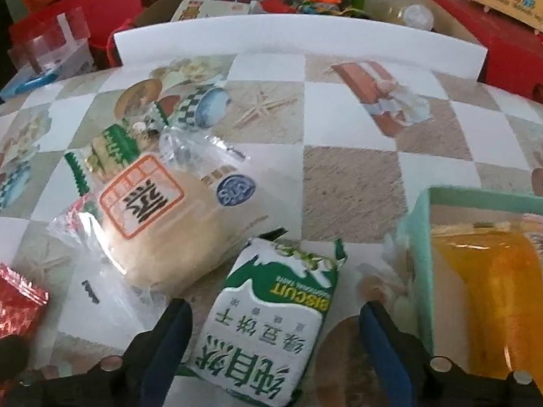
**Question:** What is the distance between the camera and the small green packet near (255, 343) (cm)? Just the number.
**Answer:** 10.1

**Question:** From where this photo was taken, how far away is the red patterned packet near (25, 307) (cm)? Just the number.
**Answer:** 11.9

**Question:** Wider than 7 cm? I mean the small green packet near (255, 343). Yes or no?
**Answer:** No

